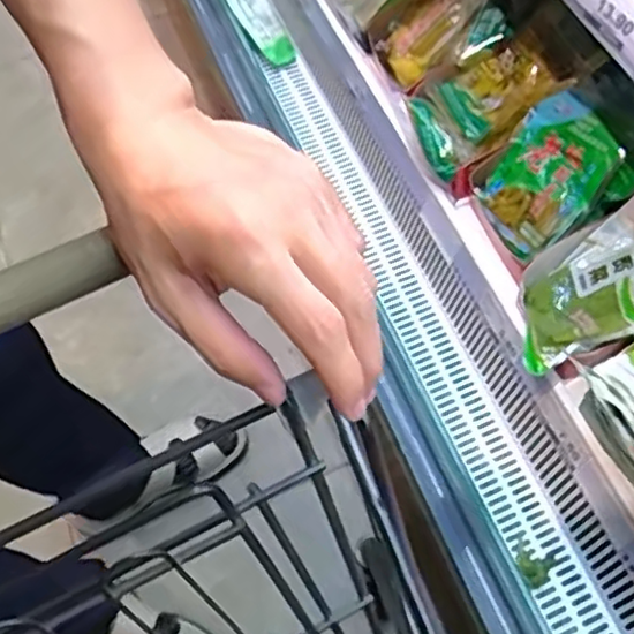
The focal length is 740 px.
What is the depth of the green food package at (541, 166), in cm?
83.3
